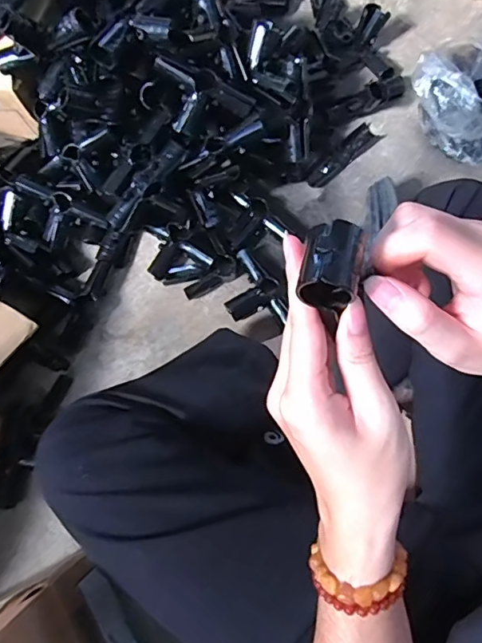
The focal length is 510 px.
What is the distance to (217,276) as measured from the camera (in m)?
0.699

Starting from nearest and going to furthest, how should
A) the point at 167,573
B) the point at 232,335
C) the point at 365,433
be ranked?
the point at 365,433
the point at 167,573
the point at 232,335

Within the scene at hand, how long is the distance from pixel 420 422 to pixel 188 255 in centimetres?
36.9

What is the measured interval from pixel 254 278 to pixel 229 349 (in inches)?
5.58

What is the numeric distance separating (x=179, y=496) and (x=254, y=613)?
11.3 centimetres

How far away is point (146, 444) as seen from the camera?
0.479m

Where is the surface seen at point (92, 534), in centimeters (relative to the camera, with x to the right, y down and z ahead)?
(-12.8, 18.4, 45.5)

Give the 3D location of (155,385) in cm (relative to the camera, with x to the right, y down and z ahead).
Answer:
(-9.0, 6.6, 54.4)

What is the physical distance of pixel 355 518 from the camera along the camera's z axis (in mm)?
274

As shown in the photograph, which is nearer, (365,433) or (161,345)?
(365,433)

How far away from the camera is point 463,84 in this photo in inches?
25.19

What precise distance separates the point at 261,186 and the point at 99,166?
0.232 meters

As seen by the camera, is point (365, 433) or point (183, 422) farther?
point (183, 422)

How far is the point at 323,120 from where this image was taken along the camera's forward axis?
2.413 feet

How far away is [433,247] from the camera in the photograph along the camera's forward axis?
0.244m

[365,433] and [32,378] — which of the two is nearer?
[365,433]

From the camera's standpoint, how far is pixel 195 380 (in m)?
0.549

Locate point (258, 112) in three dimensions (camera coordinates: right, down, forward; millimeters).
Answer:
(22, -268, 641)

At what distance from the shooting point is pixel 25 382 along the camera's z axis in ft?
2.260

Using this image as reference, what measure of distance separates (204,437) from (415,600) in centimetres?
22.5

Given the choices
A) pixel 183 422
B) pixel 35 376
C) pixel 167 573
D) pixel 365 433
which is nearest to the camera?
pixel 365 433

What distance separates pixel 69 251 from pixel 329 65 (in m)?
0.471

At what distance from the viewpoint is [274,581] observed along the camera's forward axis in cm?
44.8
